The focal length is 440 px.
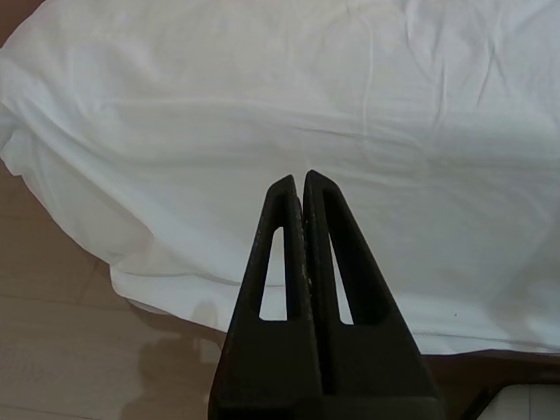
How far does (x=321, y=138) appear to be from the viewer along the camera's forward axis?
33.8cm

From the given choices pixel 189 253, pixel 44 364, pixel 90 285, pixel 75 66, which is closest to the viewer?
pixel 75 66

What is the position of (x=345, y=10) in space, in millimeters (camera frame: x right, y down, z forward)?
(55, -170, 372)

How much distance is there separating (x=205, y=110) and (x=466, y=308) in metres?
0.321

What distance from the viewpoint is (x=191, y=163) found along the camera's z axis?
0.373 m

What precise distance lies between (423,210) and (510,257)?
3.81 inches

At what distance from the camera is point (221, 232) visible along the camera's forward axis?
16.61 inches

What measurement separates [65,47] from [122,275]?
24.3 centimetres

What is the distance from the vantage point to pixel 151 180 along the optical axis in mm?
389

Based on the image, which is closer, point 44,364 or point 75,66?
point 75,66

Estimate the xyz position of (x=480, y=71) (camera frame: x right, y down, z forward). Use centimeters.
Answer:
(14.8, -10.3, 32.9)

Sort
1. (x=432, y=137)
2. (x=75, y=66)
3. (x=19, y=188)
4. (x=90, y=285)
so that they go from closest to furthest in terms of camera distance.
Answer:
(x=432, y=137), (x=75, y=66), (x=90, y=285), (x=19, y=188)

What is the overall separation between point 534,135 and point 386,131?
10.2cm

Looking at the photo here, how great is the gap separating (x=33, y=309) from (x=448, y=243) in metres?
0.803

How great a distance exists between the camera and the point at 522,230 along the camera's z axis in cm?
36.7

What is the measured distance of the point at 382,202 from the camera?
365mm

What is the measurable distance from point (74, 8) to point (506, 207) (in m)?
0.423

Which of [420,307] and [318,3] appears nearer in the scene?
[318,3]

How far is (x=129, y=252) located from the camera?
46.6 centimetres

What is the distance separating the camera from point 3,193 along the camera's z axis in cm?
104.8

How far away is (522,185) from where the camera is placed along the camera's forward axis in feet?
1.104

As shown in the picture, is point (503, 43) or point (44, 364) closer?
point (503, 43)

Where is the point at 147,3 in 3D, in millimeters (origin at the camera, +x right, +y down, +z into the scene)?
(-125, -194, 402)
